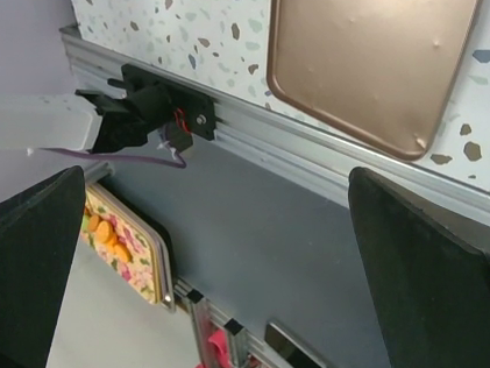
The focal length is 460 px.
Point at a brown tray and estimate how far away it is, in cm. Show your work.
Position in the image: (371, 19)
Edge pixels: (272, 6), (457, 68)
Size in the image = √((457 - 272)² + (68 - 6)²) = 195 px
True size ≈ 18.5 cm
Depth = focal length · true size / size in the image = 460 · 18.5 / 195 = 43.6 cm
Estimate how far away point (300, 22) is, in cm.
45.5
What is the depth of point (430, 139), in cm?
40.8
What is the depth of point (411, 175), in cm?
44.7
